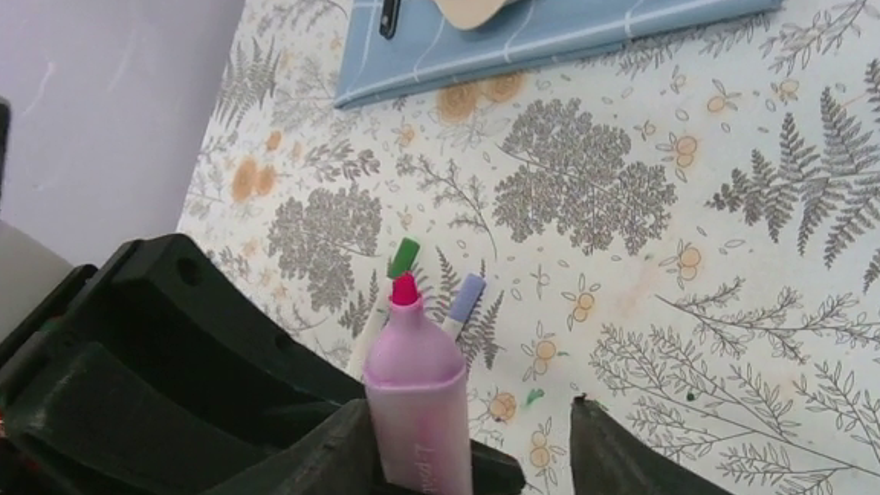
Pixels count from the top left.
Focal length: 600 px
I want to know how far the pink pen near x=414, y=373 is from the camera. Answer in millimeters. Answer: 132
Can I get the width of the pink pen near x=414, y=373 in millimeters? Answer: 23
